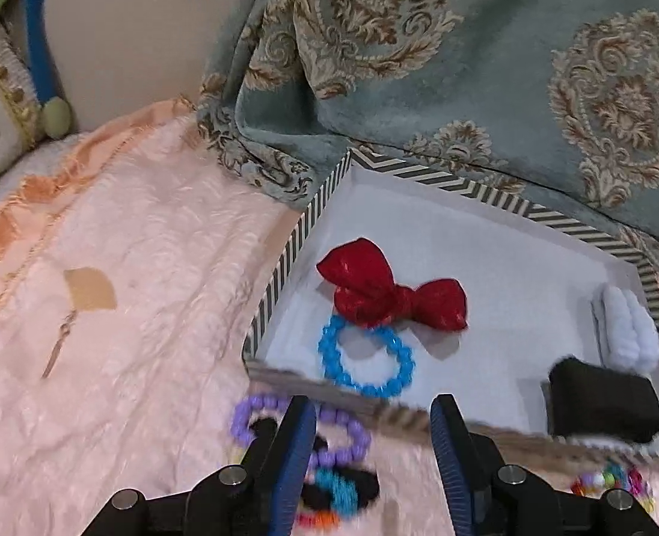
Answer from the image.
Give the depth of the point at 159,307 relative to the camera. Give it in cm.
25.1
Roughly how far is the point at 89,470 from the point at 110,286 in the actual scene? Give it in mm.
147
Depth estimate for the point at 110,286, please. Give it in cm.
26.1
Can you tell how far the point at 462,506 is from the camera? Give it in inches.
2.5
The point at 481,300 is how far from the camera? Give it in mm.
265
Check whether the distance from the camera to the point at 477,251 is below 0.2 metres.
no
